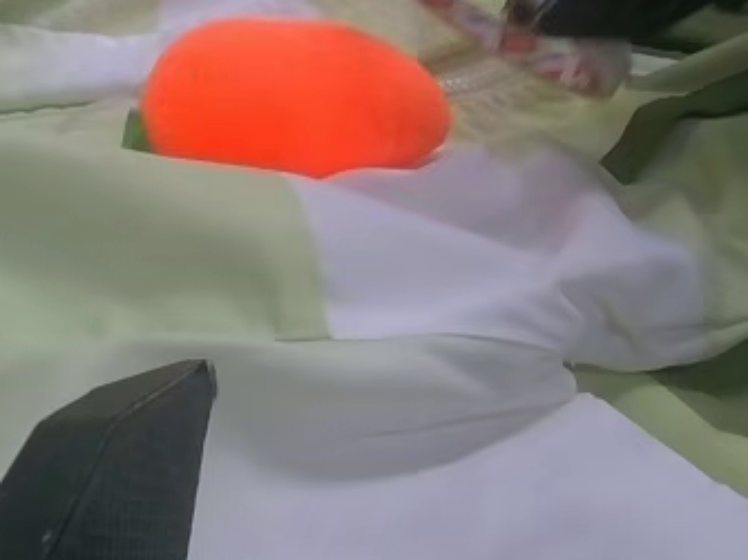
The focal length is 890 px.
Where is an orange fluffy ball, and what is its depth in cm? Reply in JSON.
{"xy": [286, 97], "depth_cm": 25.6}
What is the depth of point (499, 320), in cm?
19.1
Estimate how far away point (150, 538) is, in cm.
7.8
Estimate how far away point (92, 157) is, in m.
0.209
